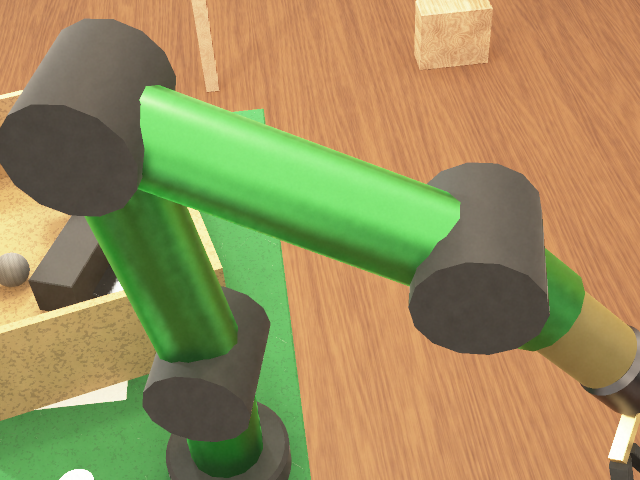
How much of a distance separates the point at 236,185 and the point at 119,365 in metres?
0.422

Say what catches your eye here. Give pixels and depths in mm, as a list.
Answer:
- ball [13,269]: 998 mm

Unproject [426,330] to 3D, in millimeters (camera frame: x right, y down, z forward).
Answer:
(69, 59, 576)

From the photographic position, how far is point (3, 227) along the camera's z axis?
1099mm

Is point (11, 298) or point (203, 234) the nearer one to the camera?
point (203, 234)

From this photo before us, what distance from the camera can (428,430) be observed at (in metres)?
1.923

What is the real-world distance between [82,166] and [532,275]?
0.279m

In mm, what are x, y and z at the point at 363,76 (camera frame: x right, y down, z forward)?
(143, -538, 2917)

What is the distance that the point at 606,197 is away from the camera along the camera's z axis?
2433 millimetres

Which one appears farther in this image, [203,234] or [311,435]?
[311,435]

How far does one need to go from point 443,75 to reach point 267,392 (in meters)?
2.162

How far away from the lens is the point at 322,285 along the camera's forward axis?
2.248m

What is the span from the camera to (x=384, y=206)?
0.552m

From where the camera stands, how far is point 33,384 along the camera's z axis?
34.49 inches

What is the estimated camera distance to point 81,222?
3.359 feet

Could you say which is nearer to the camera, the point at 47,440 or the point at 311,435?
the point at 47,440

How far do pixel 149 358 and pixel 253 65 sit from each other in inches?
86.78

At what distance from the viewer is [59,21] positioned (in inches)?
128.96
